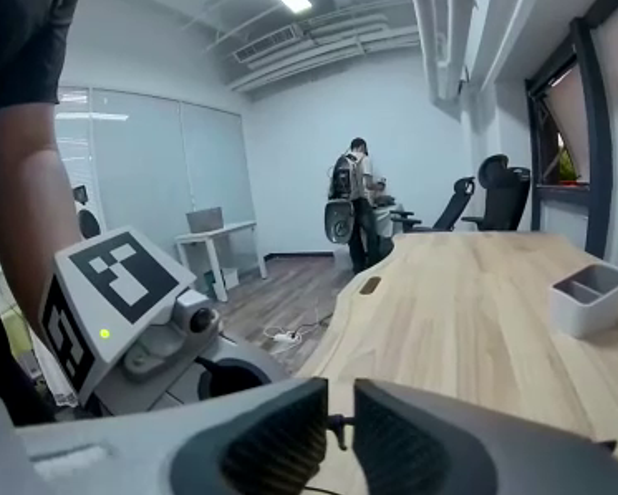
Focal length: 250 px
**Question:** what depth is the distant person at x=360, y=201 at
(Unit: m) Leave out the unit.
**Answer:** 2.93

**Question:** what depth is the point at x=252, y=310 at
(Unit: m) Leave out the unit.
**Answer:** 2.42

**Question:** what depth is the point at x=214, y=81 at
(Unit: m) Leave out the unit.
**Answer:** 3.08

